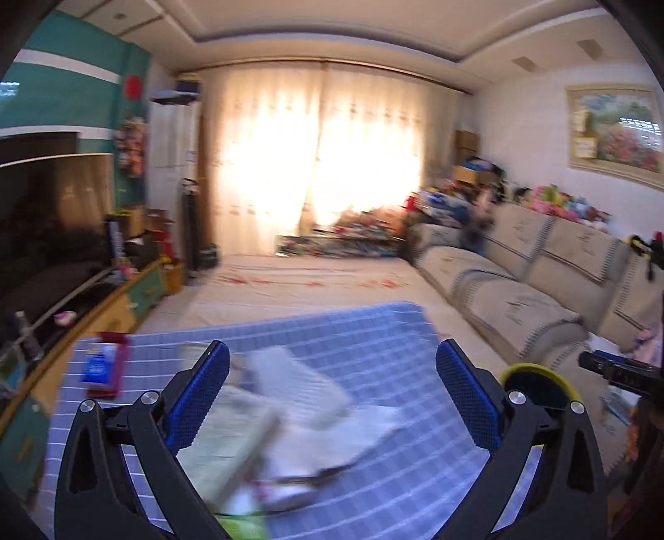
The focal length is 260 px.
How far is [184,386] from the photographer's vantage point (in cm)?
7.2

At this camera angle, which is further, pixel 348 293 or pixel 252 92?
pixel 252 92

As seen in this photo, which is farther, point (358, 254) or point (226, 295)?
point (358, 254)

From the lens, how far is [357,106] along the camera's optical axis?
2337 mm

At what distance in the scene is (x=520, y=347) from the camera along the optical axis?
931 millimetres

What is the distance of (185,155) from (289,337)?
2389 millimetres

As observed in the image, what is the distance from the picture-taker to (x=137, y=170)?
5.402ft

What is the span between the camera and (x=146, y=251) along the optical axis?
5.199 ft

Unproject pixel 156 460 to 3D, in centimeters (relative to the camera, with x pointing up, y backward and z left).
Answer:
(-4.5, -3.8, 4.1)

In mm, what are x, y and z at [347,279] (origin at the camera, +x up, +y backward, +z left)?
(-46, -2026, -139)

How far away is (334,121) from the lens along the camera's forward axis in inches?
94.13

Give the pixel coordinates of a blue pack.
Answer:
[103,365]

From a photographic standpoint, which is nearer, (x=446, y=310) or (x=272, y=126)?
(x=446, y=310)

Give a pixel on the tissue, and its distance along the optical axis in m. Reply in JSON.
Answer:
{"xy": [299, 382], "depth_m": 0.295}

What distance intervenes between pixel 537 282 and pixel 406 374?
1.688 metres

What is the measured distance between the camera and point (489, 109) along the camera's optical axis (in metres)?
2.046

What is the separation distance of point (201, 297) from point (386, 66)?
293.5cm

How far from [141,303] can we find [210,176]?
1.606 metres

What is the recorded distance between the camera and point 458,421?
0.261 m
